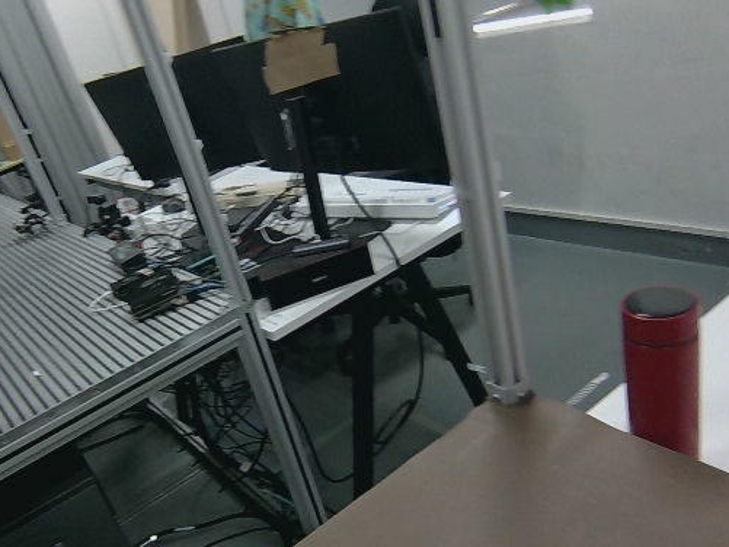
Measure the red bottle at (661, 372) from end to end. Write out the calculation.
Physical span ~ 14.4 cm
Edges: (661, 287), (661, 444)
Apparent span = 444 - 287 = 157 px
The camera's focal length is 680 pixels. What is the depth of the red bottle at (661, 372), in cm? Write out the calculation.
Depth = focal length * physical span / apparent span = 680 * 14.4 / 157 = 62.4 cm
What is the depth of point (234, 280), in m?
1.18
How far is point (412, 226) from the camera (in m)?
1.42
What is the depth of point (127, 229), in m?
1.84
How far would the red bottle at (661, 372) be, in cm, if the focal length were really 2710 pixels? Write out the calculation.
Depth = focal length * physical span / apparent span = 2710 * 14.4 / 157 = 248.6 cm
